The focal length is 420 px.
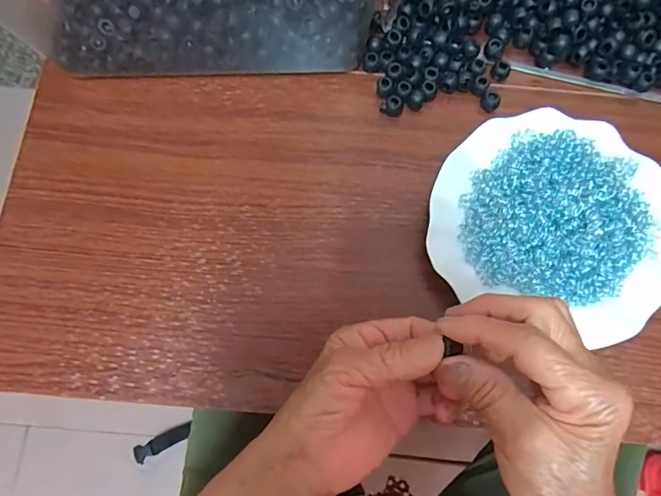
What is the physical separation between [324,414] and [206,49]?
298mm

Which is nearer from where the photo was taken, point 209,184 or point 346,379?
point 346,379

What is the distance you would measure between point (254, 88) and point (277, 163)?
0.247 ft

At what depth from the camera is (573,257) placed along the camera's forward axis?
0.964 feet

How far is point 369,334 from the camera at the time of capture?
0.815 ft

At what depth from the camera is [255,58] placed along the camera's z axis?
36.4cm

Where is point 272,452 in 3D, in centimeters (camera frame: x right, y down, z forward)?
(-3.2, 11.2, 22.8)

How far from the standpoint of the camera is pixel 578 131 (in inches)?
12.94

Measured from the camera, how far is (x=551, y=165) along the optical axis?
1.035 feet

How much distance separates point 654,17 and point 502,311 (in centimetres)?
30.9

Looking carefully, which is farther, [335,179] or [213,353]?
[335,179]

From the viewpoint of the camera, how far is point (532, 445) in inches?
6.98

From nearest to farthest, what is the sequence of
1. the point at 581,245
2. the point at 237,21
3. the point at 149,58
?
the point at 581,245 → the point at 237,21 → the point at 149,58

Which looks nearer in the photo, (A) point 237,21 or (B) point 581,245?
(B) point 581,245

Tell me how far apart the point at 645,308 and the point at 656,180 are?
0.335 feet

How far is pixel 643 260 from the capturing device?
299 millimetres

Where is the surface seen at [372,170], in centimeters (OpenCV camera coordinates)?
(3.6, -6.4, 35.8)

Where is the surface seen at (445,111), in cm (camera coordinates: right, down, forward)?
(10.1, -11.8, 37.0)

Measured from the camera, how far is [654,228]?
11.88 inches

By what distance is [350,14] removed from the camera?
352 mm

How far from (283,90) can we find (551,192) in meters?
0.237

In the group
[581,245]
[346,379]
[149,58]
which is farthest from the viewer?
[149,58]

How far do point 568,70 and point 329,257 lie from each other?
0.886ft
